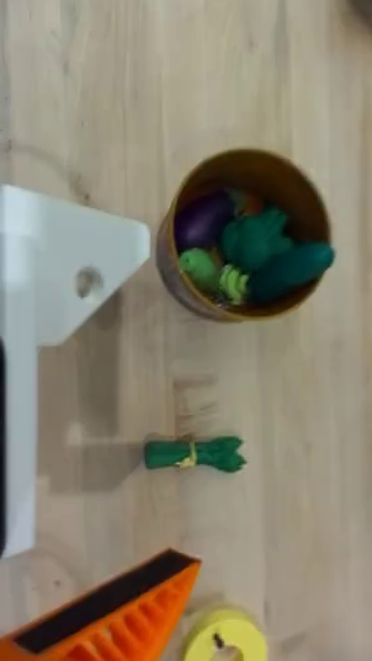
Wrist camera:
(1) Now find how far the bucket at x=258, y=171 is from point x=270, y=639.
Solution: 47.8 cm
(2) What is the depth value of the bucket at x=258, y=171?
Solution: 39.4 cm
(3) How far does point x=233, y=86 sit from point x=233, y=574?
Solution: 50.1 cm
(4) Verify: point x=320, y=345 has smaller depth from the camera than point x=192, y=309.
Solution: no
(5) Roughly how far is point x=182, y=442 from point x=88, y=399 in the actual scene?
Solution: 10.0 cm
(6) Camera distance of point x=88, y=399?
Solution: 42.0 cm
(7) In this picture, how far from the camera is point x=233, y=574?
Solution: 46.0 cm
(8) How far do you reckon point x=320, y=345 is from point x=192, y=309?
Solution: 16.3 cm
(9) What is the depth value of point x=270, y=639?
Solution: 47.2 cm
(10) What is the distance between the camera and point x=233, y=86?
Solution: 46.1 cm
